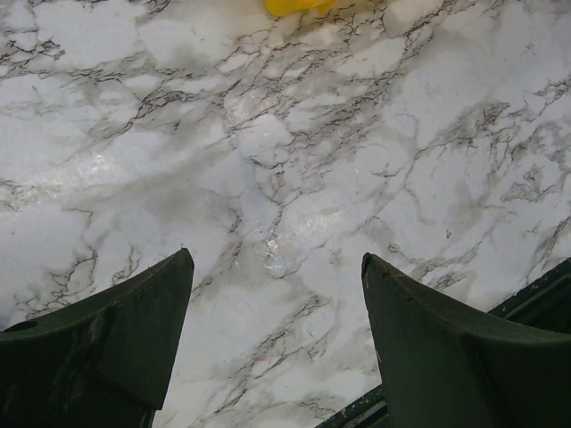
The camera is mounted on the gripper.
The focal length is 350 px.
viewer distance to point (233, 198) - 26.9 centimeters
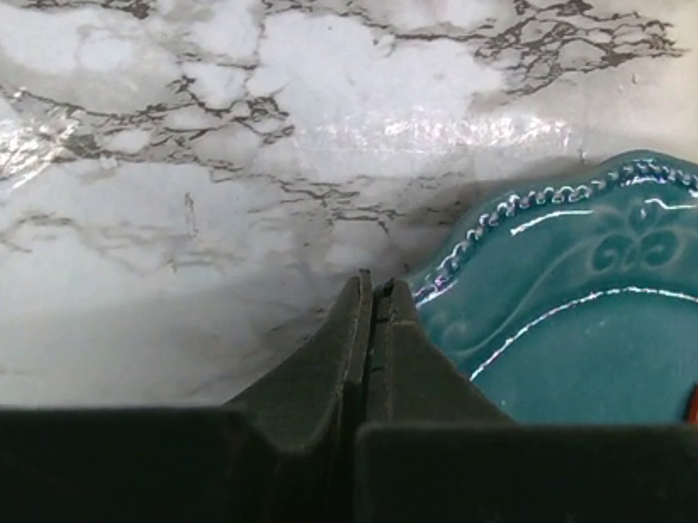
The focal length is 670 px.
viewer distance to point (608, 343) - 17.6 centimeters
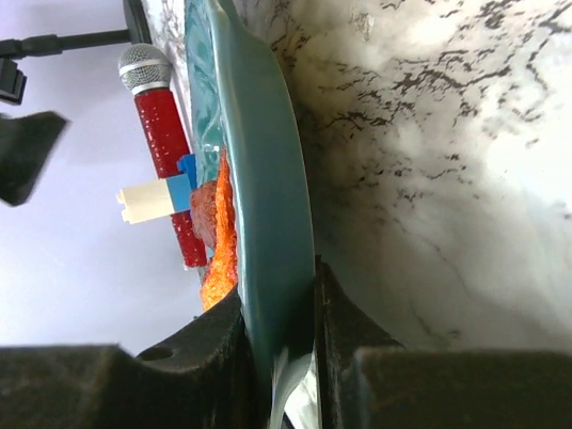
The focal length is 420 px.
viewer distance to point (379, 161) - 11.5 centimeters
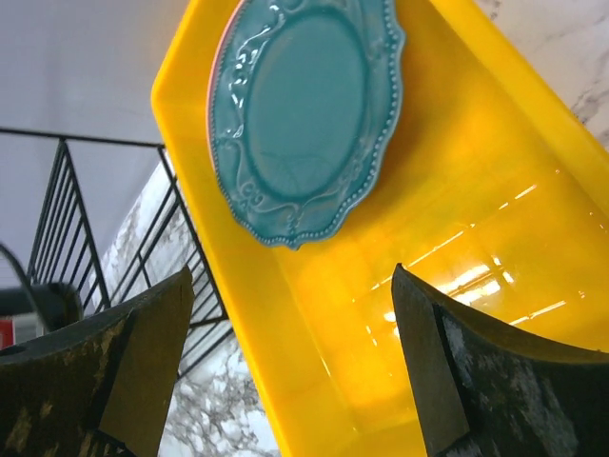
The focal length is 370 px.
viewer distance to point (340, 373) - 29.5 centimeters
